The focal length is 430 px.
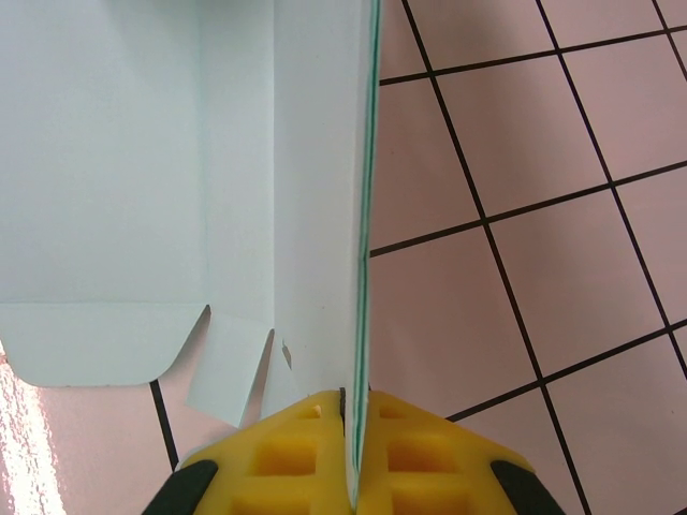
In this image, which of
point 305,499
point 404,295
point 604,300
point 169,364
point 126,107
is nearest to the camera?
point 305,499

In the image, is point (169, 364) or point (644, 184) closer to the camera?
point (169, 364)

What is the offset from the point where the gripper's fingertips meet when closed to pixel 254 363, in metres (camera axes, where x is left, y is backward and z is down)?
(0.041, -0.096, 0.011)

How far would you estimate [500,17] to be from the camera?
28.6cm

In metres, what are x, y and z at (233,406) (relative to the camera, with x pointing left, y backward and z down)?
(0.051, -0.197, 0.067)

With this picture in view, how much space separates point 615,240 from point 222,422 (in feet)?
0.86

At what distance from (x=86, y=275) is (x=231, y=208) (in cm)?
7.6

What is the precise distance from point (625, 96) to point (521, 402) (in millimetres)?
227

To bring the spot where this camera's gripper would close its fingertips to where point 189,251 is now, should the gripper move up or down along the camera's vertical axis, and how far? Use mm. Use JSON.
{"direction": "up", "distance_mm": 39}

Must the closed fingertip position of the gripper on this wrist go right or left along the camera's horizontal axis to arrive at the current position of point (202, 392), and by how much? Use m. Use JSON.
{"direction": "left", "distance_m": 0.071}

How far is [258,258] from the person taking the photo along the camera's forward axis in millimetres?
187

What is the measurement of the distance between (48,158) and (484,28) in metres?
0.27

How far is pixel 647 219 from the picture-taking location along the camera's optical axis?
0.28 m

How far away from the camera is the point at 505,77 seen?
278mm

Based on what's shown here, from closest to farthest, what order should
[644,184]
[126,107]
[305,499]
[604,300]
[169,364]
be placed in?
[305,499] < [126,107] < [169,364] < [604,300] < [644,184]

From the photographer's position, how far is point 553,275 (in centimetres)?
25.9

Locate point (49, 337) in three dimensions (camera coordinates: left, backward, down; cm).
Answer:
(13.6, -19.5, 3.5)

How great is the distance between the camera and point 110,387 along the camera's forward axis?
0.657ft

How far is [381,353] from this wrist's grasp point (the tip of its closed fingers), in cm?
13.8

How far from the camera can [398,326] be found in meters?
0.23

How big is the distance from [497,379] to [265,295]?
142 millimetres

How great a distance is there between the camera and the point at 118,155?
0.19 m

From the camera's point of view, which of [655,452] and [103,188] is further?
[655,452]

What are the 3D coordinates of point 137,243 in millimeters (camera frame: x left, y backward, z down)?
(95, -196, -9)

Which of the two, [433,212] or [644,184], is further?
[644,184]

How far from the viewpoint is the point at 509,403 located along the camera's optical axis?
239 millimetres

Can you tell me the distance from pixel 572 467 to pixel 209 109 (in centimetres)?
27.0
